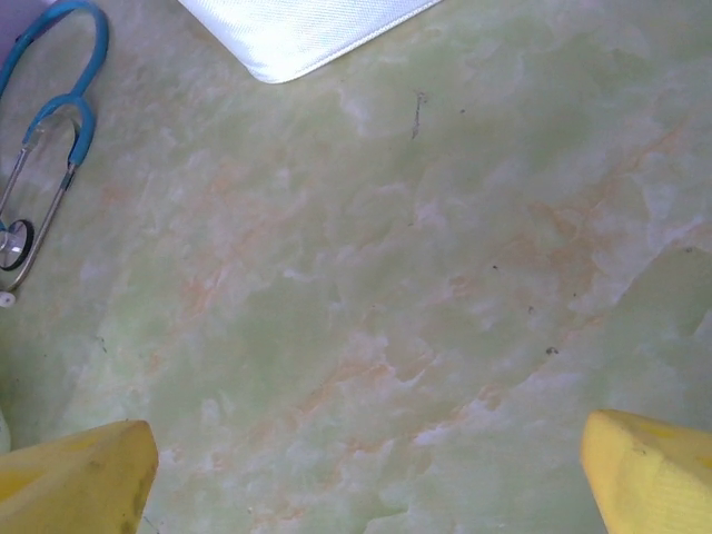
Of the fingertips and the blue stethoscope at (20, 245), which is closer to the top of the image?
the blue stethoscope at (20, 245)
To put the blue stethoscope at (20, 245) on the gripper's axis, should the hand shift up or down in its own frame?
down
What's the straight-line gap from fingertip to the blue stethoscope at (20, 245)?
~39.7 cm
